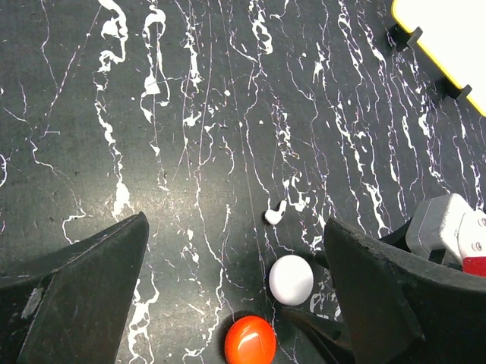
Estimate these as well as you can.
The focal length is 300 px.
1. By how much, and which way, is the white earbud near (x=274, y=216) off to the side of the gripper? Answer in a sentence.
Centering the tool tip on the white earbud near (x=274, y=216) calls for a sideways translation of 3.9 centimeters right.
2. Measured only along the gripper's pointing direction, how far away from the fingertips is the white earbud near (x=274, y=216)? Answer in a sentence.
Moving straight along its axis, the tool tip reaches the level of the white earbud near (x=274, y=216) after 9.1 centimeters.
